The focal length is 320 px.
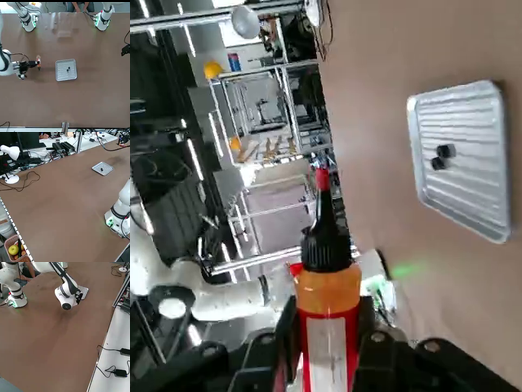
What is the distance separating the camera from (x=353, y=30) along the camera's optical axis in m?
0.831

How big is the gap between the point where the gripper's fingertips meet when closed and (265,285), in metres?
0.916

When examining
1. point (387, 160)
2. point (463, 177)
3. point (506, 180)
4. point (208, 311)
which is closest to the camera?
point (506, 180)

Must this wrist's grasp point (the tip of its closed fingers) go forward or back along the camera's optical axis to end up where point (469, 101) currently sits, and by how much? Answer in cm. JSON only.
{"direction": "forward", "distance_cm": 22.9}

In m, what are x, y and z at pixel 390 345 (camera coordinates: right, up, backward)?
(0.021, -0.049, -0.101)

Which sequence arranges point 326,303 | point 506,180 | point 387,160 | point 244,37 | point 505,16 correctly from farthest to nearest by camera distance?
point 244,37, point 387,160, point 506,180, point 505,16, point 326,303

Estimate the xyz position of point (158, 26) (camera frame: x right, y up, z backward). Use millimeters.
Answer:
(-673, 683, -1323)

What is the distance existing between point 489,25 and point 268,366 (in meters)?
0.388

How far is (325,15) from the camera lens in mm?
1114

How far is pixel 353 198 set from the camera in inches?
53.66

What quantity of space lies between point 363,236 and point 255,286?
0.517 metres

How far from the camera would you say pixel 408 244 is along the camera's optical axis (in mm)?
764

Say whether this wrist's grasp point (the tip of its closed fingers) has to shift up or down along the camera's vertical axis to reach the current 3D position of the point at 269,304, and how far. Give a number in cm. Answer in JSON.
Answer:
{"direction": "down", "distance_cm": 28.2}

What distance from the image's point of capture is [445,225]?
0.546m

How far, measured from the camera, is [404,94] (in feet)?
1.956

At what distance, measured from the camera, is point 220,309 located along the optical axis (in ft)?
3.323

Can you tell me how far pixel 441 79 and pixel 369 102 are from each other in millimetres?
400

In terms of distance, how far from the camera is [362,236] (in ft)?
4.505

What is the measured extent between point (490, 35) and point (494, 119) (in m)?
0.091

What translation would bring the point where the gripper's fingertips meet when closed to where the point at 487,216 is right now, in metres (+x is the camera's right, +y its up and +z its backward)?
(0.210, 0.028, -0.247)

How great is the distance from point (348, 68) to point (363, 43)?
0.636ft

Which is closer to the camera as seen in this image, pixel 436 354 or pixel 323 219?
pixel 436 354

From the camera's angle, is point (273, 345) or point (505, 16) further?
point (505, 16)

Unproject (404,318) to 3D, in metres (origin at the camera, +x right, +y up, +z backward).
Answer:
(0.243, -0.383, -0.964)

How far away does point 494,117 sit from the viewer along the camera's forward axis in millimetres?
343

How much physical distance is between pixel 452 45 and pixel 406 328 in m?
0.837

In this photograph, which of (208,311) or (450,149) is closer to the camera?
(450,149)
